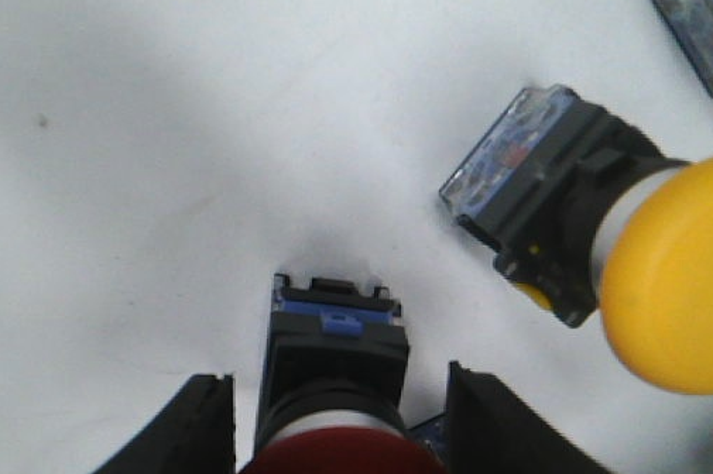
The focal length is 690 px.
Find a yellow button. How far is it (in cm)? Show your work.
Position in the image: (695, 275)
Endpoints: (693, 165), (693, 392)
Size in pixels = 392 − 165 = 227 px
Actual size ≈ 3.5 cm
Distance from the camera = focal length × actual size ÷ size in pixels = 690 × 3.5 ÷ 227 = 10.6 cm
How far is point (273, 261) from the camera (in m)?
0.168
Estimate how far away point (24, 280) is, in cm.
15.8
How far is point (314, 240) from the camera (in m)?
0.168
